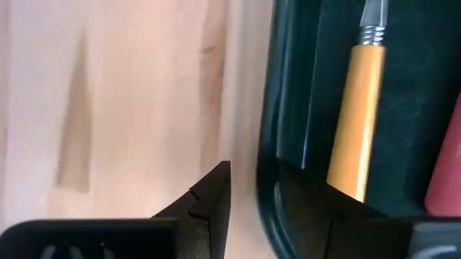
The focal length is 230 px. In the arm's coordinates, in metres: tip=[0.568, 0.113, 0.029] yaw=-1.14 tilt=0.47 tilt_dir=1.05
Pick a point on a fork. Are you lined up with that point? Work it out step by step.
Fork: pixel (445, 169)
Going straight down, the gripper lands at: (257, 169)
Gap right in the picture ≈ 0.080 m
Gap up in the picture ≈ 0.002 m
Picture right, in the arm's axes = (cos(yaw), sin(yaw)) = (cos(-1.14), sin(-1.14)) = (0.418, -0.909)
Picture up, in the arm's axes = (-sin(yaw), cos(yaw)) = (0.909, 0.418)
Move = gap right × picture right + gap up × picture up = 0.080 × (0.418, -0.909) + 0.002 × (0.909, 0.418) = (0.035, -0.072) m
New position = tip + move = (0.568, 0.113) + (0.035, -0.072) = (0.603, 0.041) m
Length of the move = √(0.035² + (-0.072)²) = 0.080 m
Lined up (within 0.02 m)? 0.080 ≥ 0.02, so no
